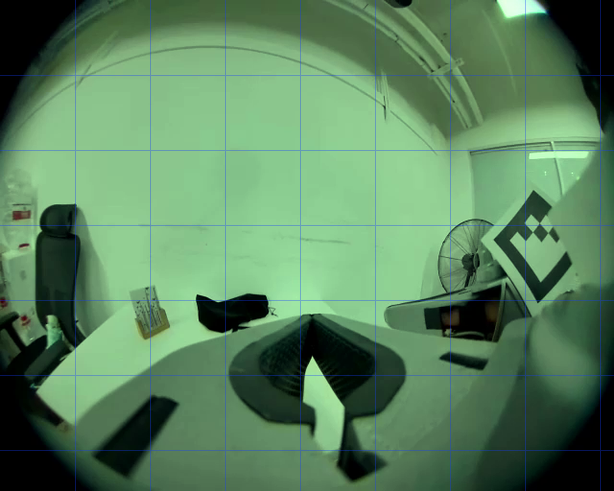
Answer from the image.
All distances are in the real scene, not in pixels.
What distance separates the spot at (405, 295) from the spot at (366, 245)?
0.736 m
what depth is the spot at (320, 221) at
0.724 m
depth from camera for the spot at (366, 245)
0.863 m
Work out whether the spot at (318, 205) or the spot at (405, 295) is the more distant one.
The spot at (405, 295)
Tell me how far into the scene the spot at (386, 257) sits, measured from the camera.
0.949 m
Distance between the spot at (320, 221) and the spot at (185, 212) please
0.620 m
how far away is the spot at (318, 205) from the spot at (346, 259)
0.347 m
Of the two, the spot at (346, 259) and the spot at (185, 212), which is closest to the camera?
The spot at (185, 212)
